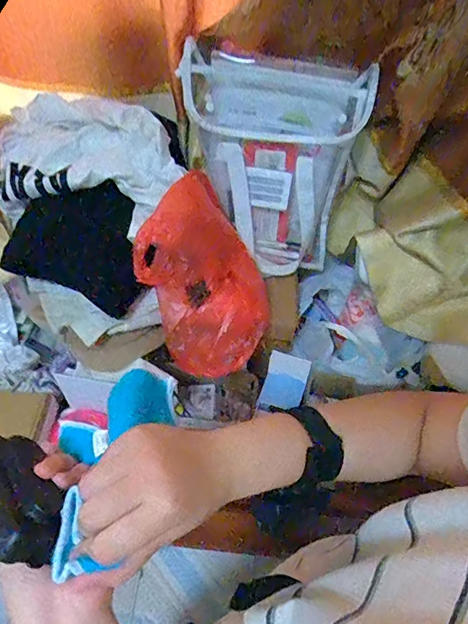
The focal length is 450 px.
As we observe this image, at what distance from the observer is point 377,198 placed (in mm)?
780

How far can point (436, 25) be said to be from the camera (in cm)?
47.6

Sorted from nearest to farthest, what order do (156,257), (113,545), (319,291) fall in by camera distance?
(113,545), (156,257), (319,291)

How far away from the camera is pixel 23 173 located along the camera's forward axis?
68.3 cm

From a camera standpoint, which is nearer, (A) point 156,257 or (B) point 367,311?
(A) point 156,257

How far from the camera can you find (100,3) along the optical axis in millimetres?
695

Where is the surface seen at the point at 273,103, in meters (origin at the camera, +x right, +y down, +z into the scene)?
(0.060, -0.308, 0.703)

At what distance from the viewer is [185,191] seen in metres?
0.635

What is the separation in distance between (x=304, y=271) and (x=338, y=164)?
7.66 inches

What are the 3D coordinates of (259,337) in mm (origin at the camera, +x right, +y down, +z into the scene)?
(42, 43, 735)

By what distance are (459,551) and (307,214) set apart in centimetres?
61.4

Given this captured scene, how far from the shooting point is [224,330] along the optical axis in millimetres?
699

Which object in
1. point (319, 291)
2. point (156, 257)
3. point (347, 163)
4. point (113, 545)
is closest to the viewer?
point (113, 545)

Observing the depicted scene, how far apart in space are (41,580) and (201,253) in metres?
0.480

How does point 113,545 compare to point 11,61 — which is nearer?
point 113,545

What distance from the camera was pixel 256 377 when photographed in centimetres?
78.8

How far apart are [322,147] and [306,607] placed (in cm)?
61.4

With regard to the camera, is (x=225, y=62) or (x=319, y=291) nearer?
(x=225, y=62)

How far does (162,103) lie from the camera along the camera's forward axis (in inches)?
30.46

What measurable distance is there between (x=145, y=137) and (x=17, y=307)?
401 mm

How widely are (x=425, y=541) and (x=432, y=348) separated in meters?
0.519

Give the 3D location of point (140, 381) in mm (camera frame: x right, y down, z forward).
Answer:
(-78, 59, 377)

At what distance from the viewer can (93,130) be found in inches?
26.89
